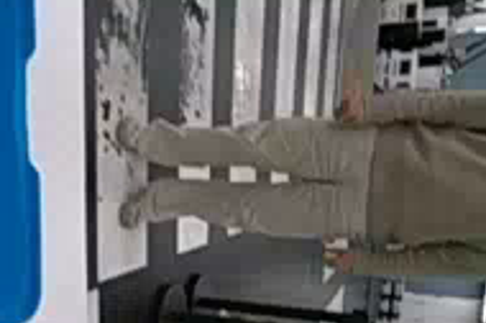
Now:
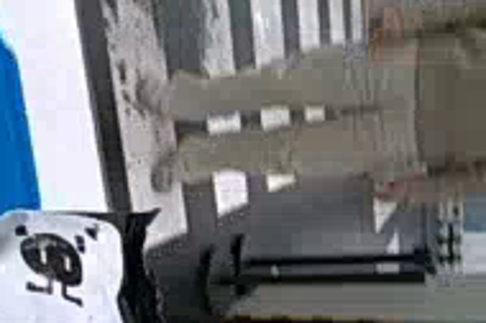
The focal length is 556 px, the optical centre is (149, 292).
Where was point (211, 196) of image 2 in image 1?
[173, 236]
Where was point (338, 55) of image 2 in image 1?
[307, 129]
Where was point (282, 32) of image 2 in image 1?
[259, 96]
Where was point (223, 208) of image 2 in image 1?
[183, 249]
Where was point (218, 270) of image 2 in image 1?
[171, 305]
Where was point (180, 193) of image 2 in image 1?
[144, 230]
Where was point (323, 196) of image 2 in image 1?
[278, 244]
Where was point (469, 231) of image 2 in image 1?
[409, 296]
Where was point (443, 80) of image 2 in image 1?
[395, 170]
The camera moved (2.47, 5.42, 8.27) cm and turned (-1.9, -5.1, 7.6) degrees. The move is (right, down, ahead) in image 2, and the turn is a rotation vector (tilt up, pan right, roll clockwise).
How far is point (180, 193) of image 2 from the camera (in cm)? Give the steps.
Match in image 1: (144, 230)
Lens distortion: small
Without the rotation = (144, 230) rotated by (1.9, 5.1, -7.6) degrees = (184, 209)
Shift in y = 209 - 193 = 16 px
Pixels from centre = 209 - 292 = -83 px
Depth = (focal length × move down - pixels from centre × move ahead) / shift = (556 × 5.42 - (-83) × 8.27) / 16 = (3013.52 - (-686.41)) / 16 = 3699.93 / 16 = 231.2 cm
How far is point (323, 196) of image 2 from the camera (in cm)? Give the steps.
Match in image 1: (278, 244)
Lens distortion: small
Without the rotation = (278, 244) rotated by (1.9, 5.1, -7.6) degrees = (323, 204)
Shift in y = 204 - 196 = 8 px, too small to triangulate
Estimated depth ≈ 429.6 cm
